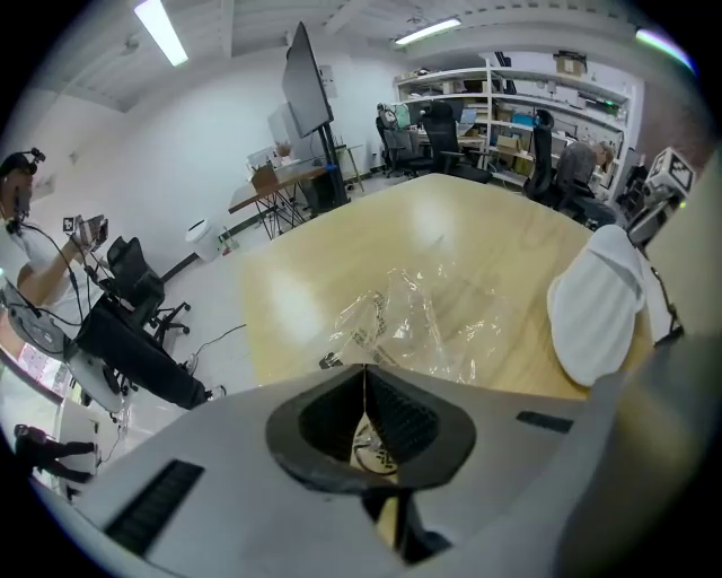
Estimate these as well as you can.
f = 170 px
the spot at (445, 374)-the bag seen at (419, 322) closer to camera = The spot at (445, 374)
farther one between the spot at (298, 200) and the spot at (376, 348) = The spot at (298, 200)
the spot at (448, 334) depth estimate = 139mm
closest to lens, the spot at (359, 322) or the spot at (441, 409) = The spot at (441, 409)
Euclidean distance the spot at (441, 409) to the bag seen at (419, 322) = 96mm
